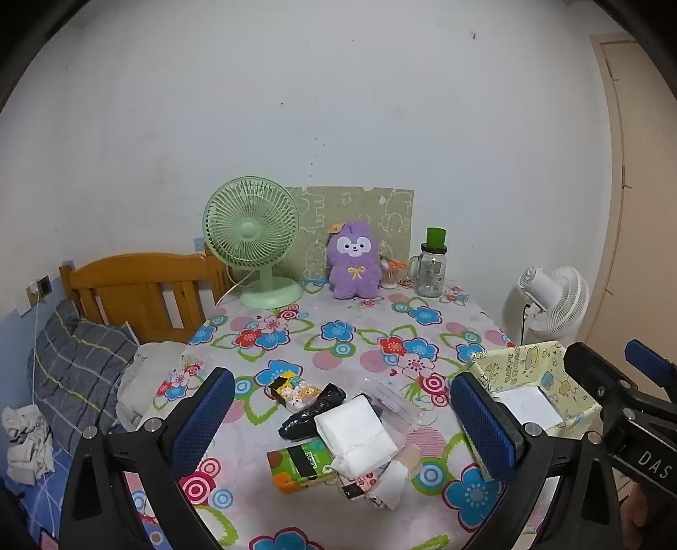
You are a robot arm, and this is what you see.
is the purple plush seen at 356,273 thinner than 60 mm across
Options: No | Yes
No
